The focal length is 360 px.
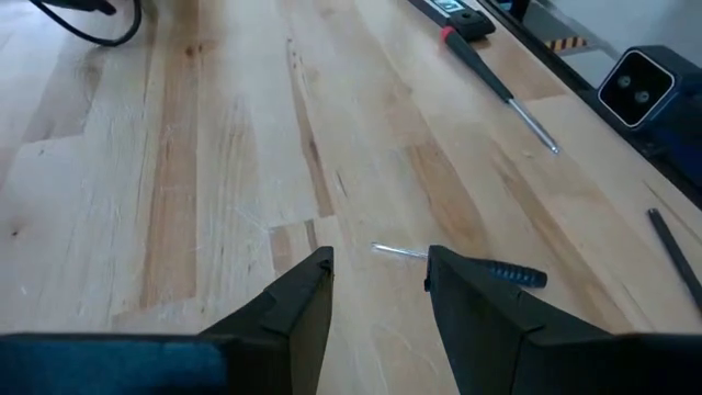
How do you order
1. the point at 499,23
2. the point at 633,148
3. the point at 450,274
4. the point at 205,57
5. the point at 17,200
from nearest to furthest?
the point at 450,274, the point at 17,200, the point at 633,148, the point at 205,57, the point at 499,23

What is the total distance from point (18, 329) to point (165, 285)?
0.240 feet

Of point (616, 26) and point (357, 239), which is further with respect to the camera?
point (616, 26)

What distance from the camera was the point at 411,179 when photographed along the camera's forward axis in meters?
0.25

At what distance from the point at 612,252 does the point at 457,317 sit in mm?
182

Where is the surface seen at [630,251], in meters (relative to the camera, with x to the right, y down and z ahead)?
(0.166, 0.031, 0.211)

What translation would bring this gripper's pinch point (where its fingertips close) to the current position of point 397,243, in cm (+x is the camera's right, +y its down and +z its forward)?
(1.7, 0.7, 10.6)

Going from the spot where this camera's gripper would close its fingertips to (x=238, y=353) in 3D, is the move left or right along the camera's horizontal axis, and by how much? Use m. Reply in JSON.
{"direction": "left", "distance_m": 0.022}

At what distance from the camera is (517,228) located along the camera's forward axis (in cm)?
22.1

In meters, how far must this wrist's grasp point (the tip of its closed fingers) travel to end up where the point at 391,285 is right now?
0.09

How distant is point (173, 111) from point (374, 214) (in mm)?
193

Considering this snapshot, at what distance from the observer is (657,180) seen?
244mm

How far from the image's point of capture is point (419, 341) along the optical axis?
180 mm

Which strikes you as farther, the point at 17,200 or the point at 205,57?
the point at 205,57

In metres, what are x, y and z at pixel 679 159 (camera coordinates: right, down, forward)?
(0.232, -0.029, 0.250)

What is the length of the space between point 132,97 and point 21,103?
9.2 centimetres

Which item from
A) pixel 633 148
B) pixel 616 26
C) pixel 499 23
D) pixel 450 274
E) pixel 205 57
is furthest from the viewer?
pixel 616 26

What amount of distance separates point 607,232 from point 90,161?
356 millimetres

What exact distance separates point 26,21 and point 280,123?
0.34m

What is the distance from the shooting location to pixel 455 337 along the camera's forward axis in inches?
3.37

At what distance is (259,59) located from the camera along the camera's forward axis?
33.8 cm

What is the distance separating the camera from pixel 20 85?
31.6cm

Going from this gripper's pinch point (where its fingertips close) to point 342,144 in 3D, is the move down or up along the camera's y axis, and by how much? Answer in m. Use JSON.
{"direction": "up", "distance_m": 0.061}

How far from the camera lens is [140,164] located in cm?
25.6

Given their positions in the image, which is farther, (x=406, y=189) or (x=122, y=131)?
(x=122, y=131)

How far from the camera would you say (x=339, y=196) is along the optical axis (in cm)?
23.7

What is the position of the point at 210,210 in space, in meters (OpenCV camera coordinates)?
(-0.093, 0.006, 0.231)
